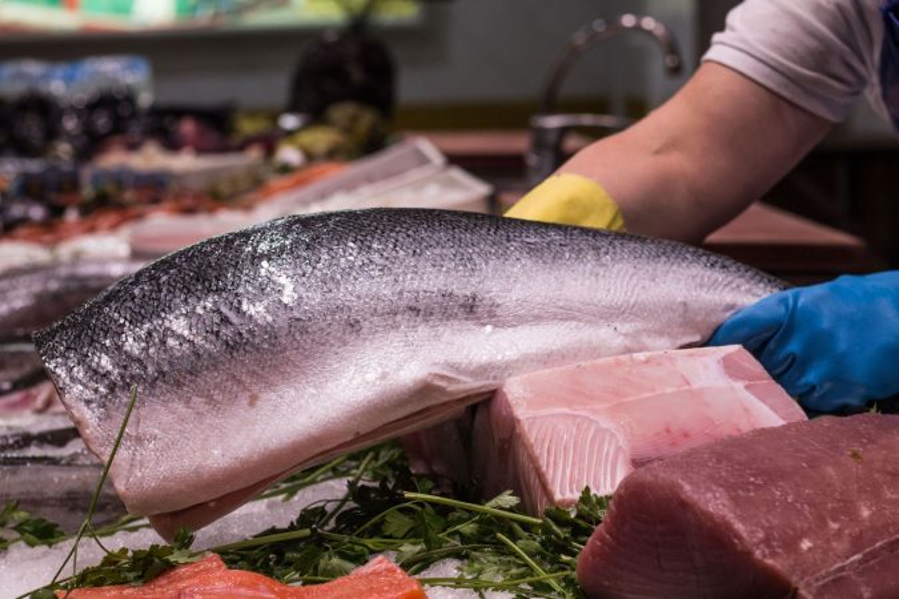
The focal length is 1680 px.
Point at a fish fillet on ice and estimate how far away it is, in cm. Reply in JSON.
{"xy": [356, 337], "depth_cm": 113.8}
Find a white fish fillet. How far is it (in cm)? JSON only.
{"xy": [618, 418], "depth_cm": 111.6}
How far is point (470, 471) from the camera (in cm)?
120.0
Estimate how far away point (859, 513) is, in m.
0.99
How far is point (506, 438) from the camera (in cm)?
113.3
